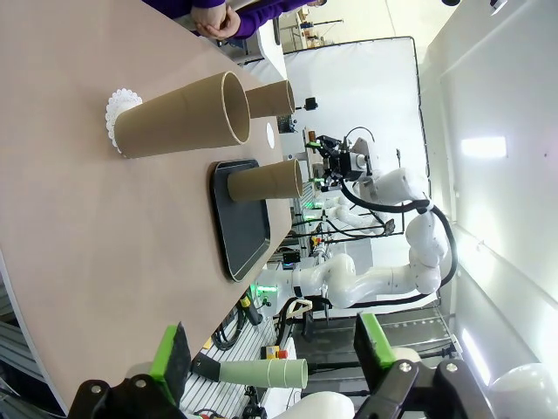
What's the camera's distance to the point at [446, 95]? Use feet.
Close to 12.0 feet.
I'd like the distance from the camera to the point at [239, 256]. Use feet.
2.5 feet.
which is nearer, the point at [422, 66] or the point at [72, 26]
Going with the point at [72, 26].
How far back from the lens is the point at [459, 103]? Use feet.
About 11.0 feet.
